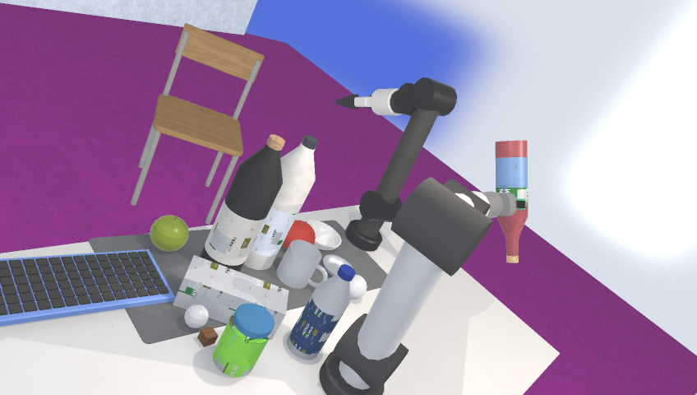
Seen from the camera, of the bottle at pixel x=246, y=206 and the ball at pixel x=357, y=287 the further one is the ball.
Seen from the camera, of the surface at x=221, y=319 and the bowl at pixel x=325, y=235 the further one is the bowl at pixel x=325, y=235.
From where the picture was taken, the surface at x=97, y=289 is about 852 mm away.
